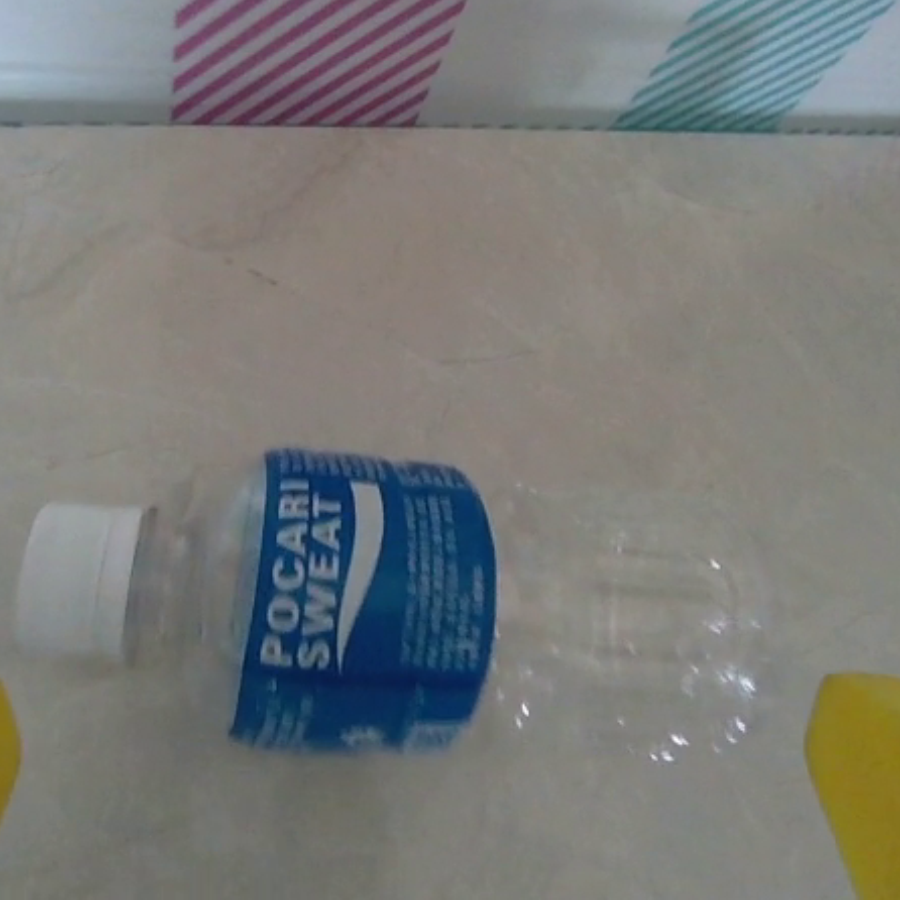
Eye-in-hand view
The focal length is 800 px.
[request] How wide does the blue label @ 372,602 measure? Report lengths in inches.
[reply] 1.8
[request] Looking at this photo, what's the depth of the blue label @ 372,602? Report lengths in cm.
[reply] 14.5
